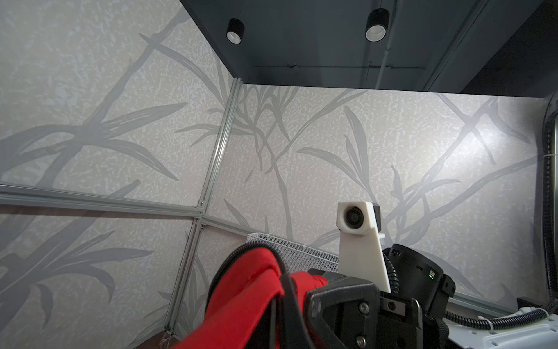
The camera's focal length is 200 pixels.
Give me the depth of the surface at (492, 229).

544 millimetres

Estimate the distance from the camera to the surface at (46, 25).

347 millimetres

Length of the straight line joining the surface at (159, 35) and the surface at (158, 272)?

683 millimetres

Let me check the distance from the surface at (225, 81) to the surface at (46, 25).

521 millimetres

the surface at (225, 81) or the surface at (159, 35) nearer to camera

the surface at (159, 35)

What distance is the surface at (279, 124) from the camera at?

794 millimetres

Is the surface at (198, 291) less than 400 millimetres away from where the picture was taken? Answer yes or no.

no

